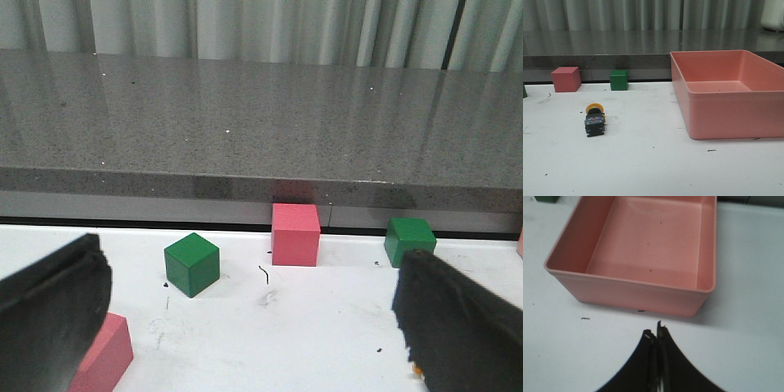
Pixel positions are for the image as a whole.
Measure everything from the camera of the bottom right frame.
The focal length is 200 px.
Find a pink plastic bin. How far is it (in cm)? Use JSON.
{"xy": [645, 249], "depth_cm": 42.9}
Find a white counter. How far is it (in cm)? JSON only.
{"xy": [751, 278], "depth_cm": 39.6}
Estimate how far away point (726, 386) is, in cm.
29.6
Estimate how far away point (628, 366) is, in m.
0.077
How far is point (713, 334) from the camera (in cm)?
33.7
